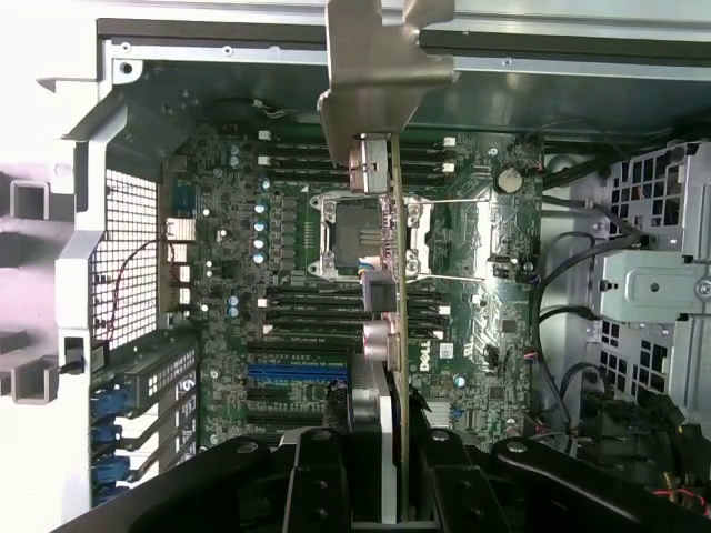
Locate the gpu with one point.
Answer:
[399, 279]

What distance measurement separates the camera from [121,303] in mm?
280

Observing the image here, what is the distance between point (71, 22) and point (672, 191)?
0.372 meters

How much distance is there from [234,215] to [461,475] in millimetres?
314

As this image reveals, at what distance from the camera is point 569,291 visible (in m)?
0.383

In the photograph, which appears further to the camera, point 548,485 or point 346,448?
point 346,448

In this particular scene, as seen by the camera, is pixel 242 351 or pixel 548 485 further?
pixel 242 351

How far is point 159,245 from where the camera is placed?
33.0cm

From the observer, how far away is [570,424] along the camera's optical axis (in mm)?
353

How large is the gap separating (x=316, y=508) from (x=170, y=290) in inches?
12.22

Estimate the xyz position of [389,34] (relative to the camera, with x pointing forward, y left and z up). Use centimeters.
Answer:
(9.1, -0.7, 5.0)

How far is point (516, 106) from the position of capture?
285mm

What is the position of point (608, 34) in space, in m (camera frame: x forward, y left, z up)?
(0.211, -0.124, 0.116)

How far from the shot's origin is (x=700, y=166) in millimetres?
285

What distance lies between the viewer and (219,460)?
0.095 meters

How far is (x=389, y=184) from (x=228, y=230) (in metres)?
0.267

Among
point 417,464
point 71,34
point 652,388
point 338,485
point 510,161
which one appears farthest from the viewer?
point 510,161

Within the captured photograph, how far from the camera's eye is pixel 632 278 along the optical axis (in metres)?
0.288

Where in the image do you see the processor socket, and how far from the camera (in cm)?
[361, 238], 36.3 cm
